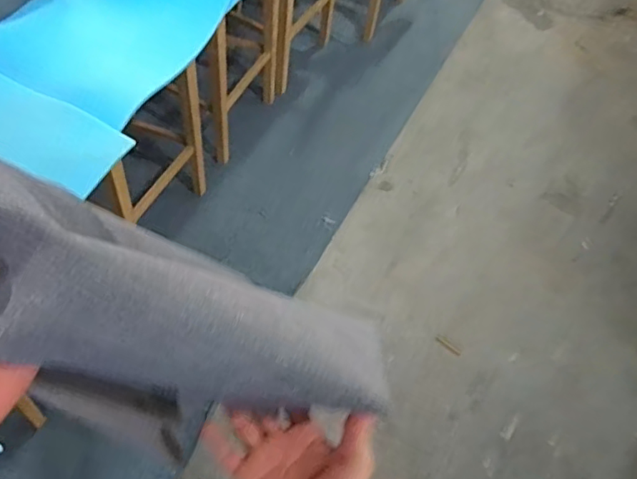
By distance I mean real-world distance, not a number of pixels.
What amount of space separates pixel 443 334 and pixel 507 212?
0.516 m

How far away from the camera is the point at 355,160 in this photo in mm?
2091

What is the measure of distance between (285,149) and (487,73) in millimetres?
963

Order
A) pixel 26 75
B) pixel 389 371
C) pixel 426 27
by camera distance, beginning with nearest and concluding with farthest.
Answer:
pixel 26 75, pixel 389 371, pixel 426 27

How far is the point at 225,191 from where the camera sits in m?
1.963

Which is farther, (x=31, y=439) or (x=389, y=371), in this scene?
(x=389, y=371)

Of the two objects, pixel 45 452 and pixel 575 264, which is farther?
pixel 575 264

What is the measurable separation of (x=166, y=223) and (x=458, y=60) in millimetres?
1456

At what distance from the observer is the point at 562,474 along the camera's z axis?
1.557 meters

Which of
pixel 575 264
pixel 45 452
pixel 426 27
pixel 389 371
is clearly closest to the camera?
pixel 45 452

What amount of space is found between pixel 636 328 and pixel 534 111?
3.049ft

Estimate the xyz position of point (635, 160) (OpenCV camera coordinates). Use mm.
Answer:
(1184, -296, 2234)

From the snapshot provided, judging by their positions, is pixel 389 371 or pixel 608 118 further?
pixel 608 118

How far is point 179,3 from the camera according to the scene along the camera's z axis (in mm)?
1358

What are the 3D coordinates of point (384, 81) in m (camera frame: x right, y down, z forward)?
(0.262, -0.643, 2.353)

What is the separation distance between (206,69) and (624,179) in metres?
1.571

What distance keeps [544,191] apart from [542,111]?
1.605 feet

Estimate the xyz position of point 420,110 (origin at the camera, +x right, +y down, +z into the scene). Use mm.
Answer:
(391, -500, 2246)

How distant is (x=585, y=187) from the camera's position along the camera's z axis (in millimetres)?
2177

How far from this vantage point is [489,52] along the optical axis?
252.4cm

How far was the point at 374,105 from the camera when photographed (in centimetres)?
226.7

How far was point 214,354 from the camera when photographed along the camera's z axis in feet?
1.178

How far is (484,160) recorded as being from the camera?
2.104 meters
